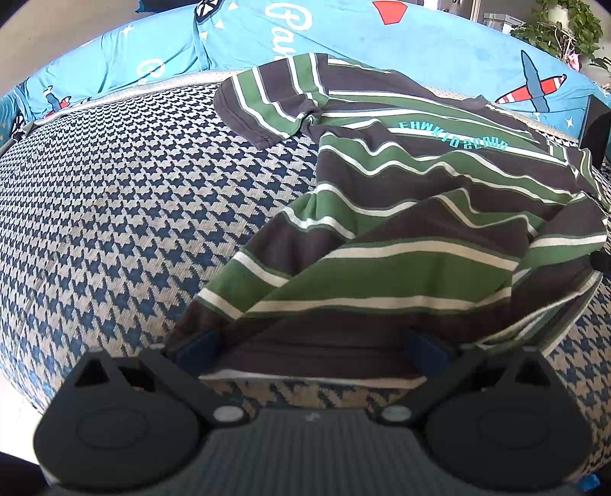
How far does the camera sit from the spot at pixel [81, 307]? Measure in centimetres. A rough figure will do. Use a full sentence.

From the lens, the spot at pixel [81, 307] is about 15 cm away.

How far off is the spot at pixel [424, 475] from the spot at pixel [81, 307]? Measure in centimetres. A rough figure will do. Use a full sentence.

The direct distance between the spot at pixel [81, 307] and the spot at pixel [424, 475] works out to 22 cm.

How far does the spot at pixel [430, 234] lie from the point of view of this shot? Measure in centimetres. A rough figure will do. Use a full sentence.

Seen from the camera, the spot at pixel [430, 234] lies at a depth of 16 cm.

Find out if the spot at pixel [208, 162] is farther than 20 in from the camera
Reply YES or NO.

NO

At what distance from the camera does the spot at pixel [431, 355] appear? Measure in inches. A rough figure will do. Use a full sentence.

From the lens, the spot at pixel [431, 355] is about 4 in away.

